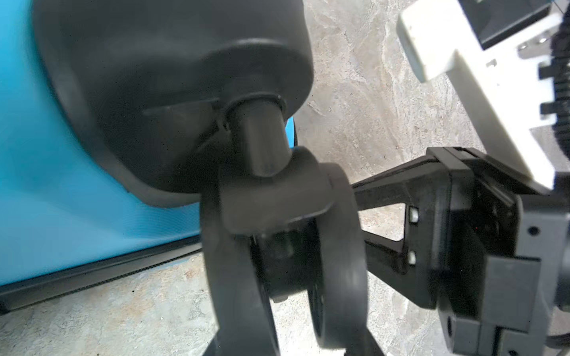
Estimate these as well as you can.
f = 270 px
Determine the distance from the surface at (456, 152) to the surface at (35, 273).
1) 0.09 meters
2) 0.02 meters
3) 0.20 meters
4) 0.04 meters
3
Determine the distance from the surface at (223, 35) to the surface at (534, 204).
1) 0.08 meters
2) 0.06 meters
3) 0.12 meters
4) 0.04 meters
3
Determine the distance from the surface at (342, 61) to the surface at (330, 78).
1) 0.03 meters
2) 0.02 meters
1
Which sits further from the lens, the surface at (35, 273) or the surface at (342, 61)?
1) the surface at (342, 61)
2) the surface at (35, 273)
1
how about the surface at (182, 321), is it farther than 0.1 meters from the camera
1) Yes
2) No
1
